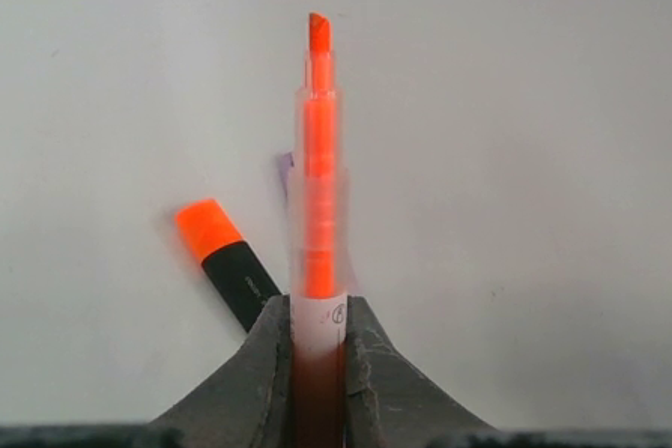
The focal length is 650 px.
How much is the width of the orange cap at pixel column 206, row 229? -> Just about 1 in.
